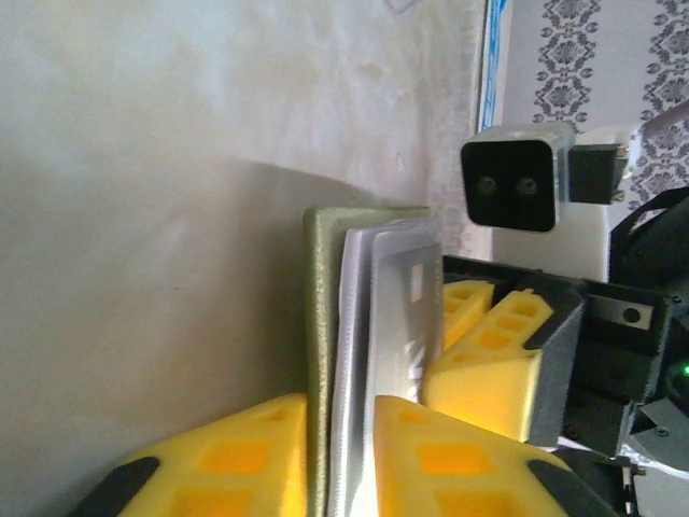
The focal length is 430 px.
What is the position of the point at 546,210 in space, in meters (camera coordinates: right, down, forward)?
(0.087, -0.021, 0.176)

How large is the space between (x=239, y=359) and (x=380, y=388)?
0.116 ft

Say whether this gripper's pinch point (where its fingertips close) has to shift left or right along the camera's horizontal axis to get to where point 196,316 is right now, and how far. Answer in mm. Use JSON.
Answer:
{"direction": "left", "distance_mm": 27}

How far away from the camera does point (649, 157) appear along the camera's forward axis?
0.561 m

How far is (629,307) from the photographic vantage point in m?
0.167

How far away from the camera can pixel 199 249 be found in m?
0.078

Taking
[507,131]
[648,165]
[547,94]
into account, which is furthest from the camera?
[547,94]

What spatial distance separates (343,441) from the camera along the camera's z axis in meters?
0.089

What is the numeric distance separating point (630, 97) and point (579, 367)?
55.4 cm

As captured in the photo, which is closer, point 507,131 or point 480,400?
point 480,400

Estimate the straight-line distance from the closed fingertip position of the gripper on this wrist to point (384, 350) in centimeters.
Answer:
2.0

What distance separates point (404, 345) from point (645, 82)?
0.641 meters

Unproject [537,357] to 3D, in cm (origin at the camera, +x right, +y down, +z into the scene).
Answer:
(6.4, 3.0, 13.4)

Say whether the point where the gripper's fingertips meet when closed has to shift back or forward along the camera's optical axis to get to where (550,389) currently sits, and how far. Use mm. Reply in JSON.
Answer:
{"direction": "forward", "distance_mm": 51}

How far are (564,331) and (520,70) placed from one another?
589mm

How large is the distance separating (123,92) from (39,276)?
0.092 feet

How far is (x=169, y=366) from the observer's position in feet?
0.242

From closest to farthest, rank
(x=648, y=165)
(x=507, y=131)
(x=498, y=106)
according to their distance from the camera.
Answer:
1. (x=507, y=131)
2. (x=498, y=106)
3. (x=648, y=165)

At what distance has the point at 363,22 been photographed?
0.132 metres

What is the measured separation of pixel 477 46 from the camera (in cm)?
32.6

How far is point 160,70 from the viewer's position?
0.216ft

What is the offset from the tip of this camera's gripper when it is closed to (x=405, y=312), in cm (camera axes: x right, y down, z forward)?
(1.8, -2.0, 2.4)

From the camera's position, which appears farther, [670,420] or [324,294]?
[670,420]

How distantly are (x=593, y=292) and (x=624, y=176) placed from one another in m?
0.050

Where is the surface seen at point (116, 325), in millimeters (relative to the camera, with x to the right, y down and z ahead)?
(-33, 10, 63)

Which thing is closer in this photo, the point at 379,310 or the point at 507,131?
the point at 379,310

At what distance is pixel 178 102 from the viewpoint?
70 millimetres
